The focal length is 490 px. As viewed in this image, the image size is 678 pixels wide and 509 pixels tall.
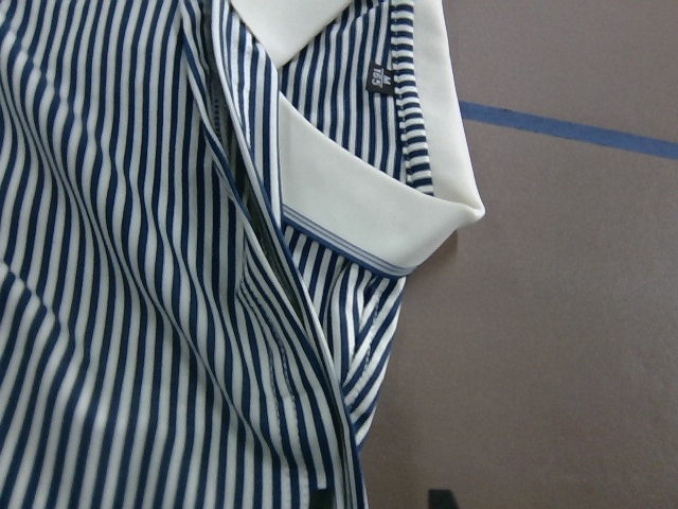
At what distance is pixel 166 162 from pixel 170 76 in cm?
3.9

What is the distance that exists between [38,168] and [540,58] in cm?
24.3

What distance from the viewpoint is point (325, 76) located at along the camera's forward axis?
0.226 metres

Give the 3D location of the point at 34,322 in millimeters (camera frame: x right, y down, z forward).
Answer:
(-107, 25, 172)

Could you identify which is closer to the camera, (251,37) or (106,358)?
(106,358)

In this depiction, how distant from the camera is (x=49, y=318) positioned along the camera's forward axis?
174 millimetres

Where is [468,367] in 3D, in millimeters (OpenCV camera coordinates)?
(52, 46, 197)

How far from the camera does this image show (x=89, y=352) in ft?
0.568

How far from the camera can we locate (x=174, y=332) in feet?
0.584

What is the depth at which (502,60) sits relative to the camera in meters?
0.253

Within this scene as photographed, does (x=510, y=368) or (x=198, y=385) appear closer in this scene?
(x=198, y=385)

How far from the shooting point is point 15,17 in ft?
0.687

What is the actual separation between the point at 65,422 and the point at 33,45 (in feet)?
0.511

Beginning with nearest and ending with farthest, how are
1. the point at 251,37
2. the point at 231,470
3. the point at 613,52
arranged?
the point at 231,470, the point at 251,37, the point at 613,52

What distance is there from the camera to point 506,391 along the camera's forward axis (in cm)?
19.6

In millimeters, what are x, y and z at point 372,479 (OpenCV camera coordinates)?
(12, 83, 178)

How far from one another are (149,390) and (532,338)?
0.151 metres

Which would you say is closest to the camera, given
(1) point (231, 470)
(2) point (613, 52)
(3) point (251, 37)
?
(1) point (231, 470)

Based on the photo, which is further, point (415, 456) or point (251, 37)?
point (251, 37)

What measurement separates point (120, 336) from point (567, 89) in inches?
9.44

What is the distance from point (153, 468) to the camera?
0.163 metres

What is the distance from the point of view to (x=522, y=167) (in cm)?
23.3

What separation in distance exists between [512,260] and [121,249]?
0.528 ft
